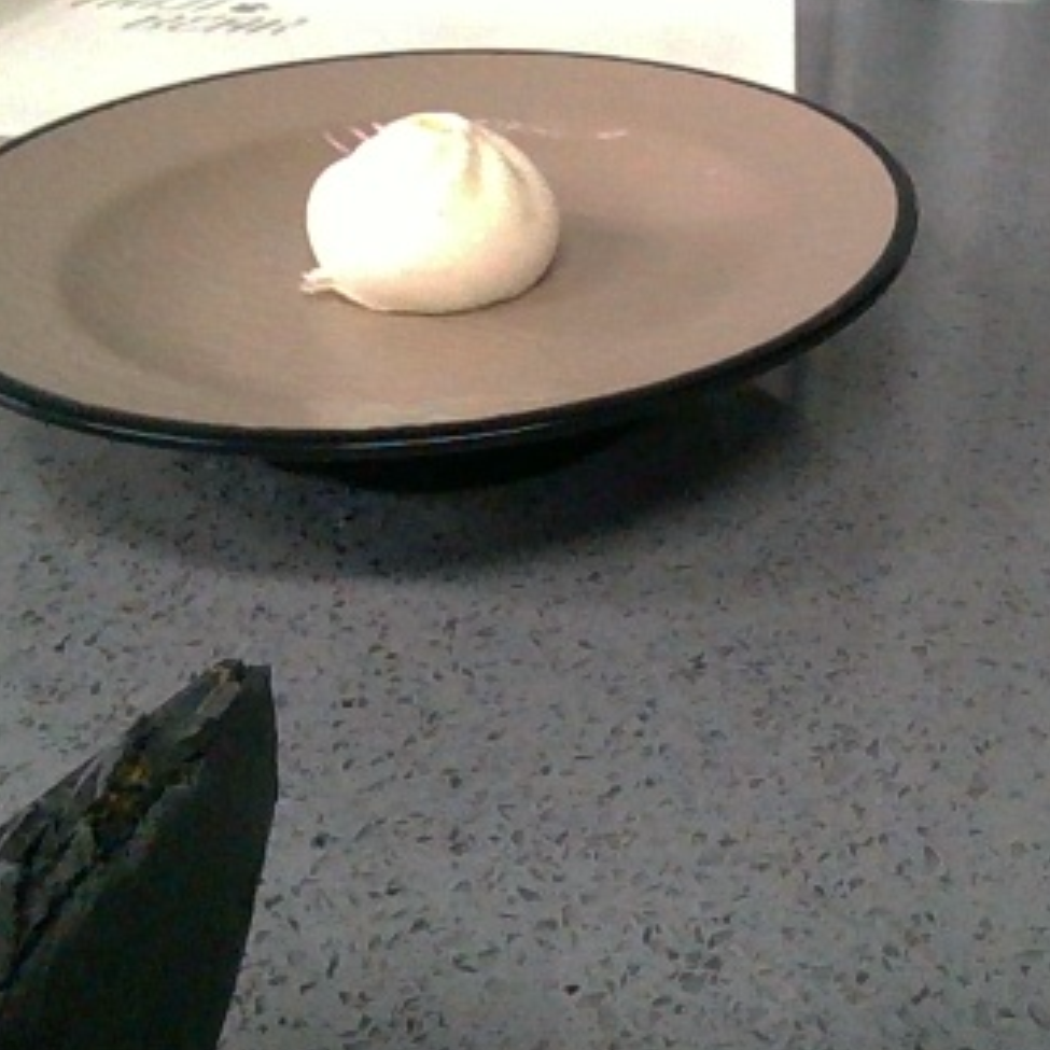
### What width must the gripper clear to close on the bun? Answer in mm. Roughly is fine.
58

### Do you think the bun or the tray is closer to the camera?
bun

### How far is the tray at (24, 59) from the bun at (431, 211)? Answer in mm. Roughly is fine.
370

